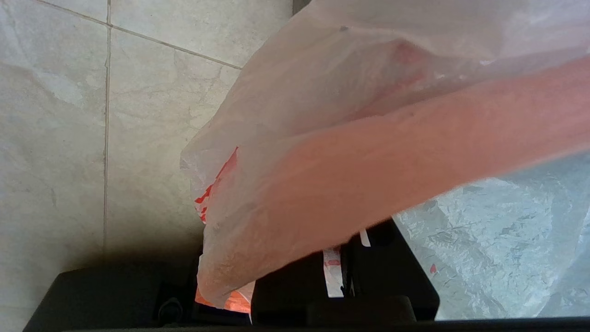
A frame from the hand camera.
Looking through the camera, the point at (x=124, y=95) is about 36 cm away.
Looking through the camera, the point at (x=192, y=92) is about 36 cm away.
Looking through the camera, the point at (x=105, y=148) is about 40 cm away.
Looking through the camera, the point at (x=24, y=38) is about 31 cm away.
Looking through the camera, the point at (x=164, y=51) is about 33 cm away.
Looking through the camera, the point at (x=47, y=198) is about 44 cm away.
